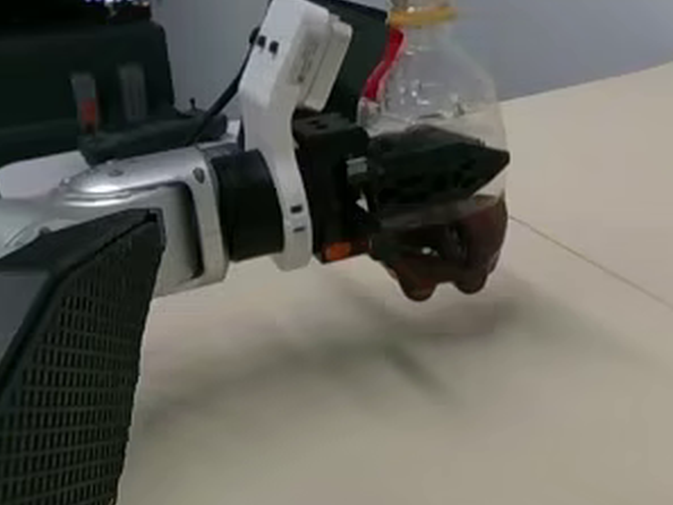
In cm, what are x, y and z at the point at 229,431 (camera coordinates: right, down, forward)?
(-4.7, 7.8, 40.6)

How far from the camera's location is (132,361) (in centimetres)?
9.5

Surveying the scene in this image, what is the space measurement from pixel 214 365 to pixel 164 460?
0.237 ft

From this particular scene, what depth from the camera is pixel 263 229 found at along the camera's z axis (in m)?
0.403

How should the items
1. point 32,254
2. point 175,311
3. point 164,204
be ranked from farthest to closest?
1. point 175,311
2. point 164,204
3. point 32,254

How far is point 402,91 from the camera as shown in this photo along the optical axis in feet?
1.391

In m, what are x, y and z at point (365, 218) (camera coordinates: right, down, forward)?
(0.014, -0.016, 0.421)

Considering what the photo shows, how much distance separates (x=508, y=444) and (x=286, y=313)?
159 millimetres

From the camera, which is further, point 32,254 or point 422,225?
point 422,225

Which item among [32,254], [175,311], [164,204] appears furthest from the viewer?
[175,311]

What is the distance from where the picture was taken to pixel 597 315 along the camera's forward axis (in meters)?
0.469

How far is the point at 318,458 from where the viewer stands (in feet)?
1.265

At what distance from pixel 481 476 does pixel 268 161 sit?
16.0cm

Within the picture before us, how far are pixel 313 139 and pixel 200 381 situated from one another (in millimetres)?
132

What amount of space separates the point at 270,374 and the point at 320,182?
3.99 inches

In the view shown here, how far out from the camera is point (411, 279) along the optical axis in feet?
1.461

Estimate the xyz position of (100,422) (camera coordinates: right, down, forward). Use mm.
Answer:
(-22, 16, 86)

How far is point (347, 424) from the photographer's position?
40.4 centimetres

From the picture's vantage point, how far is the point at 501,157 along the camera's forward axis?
42.9 centimetres

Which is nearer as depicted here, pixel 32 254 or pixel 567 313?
pixel 32 254

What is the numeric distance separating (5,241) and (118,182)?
0.172 ft

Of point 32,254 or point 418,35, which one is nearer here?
point 32,254

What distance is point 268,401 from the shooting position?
42.3 cm
